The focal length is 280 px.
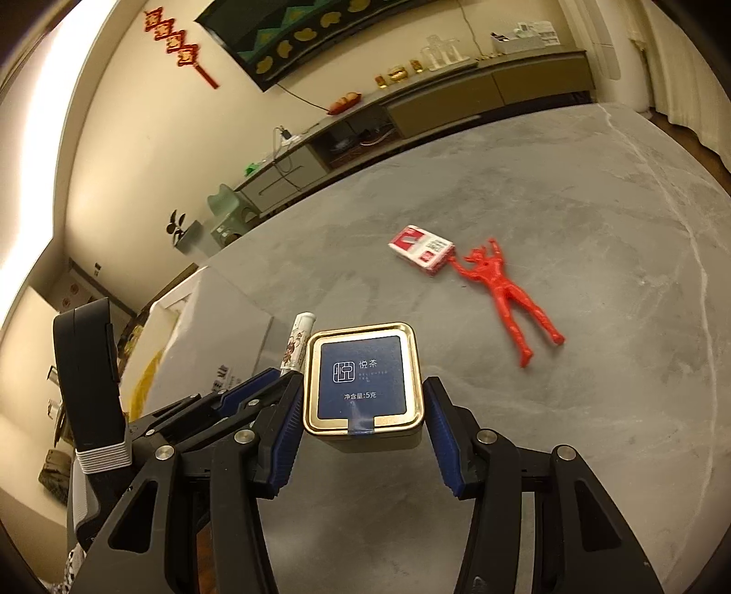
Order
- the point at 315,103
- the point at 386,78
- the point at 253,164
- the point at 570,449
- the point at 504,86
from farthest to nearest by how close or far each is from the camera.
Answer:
1. the point at 253,164
2. the point at 315,103
3. the point at 386,78
4. the point at 504,86
5. the point at 570,449

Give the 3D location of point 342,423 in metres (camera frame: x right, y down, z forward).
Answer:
(-0.009, 0.042, 0.099)

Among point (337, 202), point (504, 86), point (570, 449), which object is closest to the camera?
point (570, 449)

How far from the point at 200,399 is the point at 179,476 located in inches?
5.48

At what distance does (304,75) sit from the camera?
1.248 meters

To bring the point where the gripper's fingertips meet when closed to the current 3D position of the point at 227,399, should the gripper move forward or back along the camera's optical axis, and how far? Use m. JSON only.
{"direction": "forward", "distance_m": 0.037}

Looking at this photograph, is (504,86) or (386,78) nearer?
(504,86)

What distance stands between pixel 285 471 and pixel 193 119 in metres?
2.400

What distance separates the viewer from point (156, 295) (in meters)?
3.525

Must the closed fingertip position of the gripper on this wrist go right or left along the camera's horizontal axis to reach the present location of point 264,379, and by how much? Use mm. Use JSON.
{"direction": "left", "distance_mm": 75}

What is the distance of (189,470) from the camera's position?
0.062 meters

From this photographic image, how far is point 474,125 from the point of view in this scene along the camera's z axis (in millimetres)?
1147

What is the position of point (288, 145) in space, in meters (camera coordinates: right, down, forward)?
(-0.470, -1.009, 1.463)

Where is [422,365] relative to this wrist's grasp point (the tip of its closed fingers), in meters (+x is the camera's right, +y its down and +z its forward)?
(0.045, 0.008, 0.093)

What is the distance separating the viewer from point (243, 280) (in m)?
0.531

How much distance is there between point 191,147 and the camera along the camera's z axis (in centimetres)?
165.3

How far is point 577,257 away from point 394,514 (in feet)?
0.826

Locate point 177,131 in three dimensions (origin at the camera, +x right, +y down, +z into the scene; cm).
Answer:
(-149.8, -142.1, 152.3)

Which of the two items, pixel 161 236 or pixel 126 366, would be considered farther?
pixel 161 236

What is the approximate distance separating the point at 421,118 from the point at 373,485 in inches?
58.16

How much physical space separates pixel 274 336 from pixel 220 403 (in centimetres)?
19.9

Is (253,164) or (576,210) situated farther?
(253,164)

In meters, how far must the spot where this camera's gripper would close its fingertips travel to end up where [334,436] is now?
0.036

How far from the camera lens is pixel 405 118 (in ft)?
3.816

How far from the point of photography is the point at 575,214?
210 mm

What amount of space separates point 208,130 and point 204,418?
7.426ft

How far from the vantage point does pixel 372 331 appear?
0.120 m
